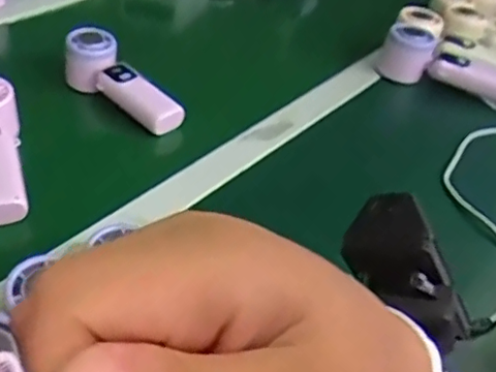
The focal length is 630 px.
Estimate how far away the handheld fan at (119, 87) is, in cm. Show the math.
Edges: (66, 35), (164, 134)
Physical size ≈ 15.2 cm
Size in the image = √((164 - 66)² + (134 - 35)²) = 139 px
Distance = focal length · physical size / size in the image = 630 · 15.2 / 139 = 68.9 cm
